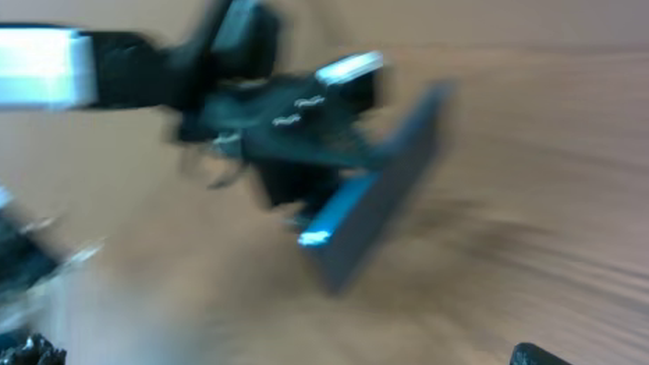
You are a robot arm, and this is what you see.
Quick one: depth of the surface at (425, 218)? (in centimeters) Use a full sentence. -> The surface at (425, 218) lies at roughly 49.6 cm from the camera.
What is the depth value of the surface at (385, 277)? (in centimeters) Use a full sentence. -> The z-distance from the camera to the surface at (385, 277) is 45.9 cm.
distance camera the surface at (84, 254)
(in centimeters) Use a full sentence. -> In camera coordinates, the surface at (84, 254) has a depth of 89.8 cm.
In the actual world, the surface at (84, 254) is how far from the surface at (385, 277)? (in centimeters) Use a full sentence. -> The direct distance between the surface at (84, 254) and the surface at (385, 277) works out to 71.3 cm.
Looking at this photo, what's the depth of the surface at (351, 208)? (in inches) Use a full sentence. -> The surface at (351, 208) appears at a camera distance of 10.2 in.
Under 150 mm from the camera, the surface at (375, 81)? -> No
